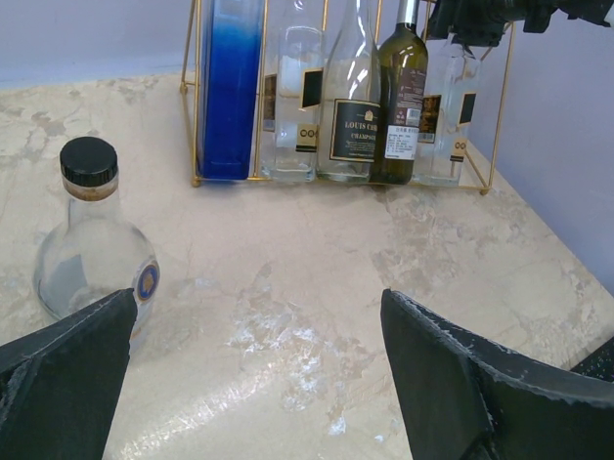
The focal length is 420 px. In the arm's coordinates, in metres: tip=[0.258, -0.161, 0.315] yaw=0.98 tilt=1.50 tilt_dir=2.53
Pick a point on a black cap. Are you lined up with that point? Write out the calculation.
Black cap: at (88, 152)
Spot straight below the gripper: (175, 449)
Offset right in the image ≈ -0.084 m
Offset up in the image ≈ 0.095 m
Image right, in the arm's axes = (cos(yaw), sin(yaw)) = (cos(0.98), sin(0.98)) = (0.557, 0.830)
Image up, in the arm's axes = (-sin(yaw), cos(yaw)) = (-0.830, 0.557)
Move = offset right × image right + offset up × image up = -0.084 × (0.557, 0.830) + 0.095 × (-0.830, 0.557) = (-0.126, -0.017) m
Target = tip + move = (0.258, -0.161) + (-0.126, -0.017) = (0.132, -0.178) m
Length of the move = √((-0.126)² + (-0.017)²) = 0.127 m
Lined up (within 0.02 m)? 0.127 ≥ 0.02, so no
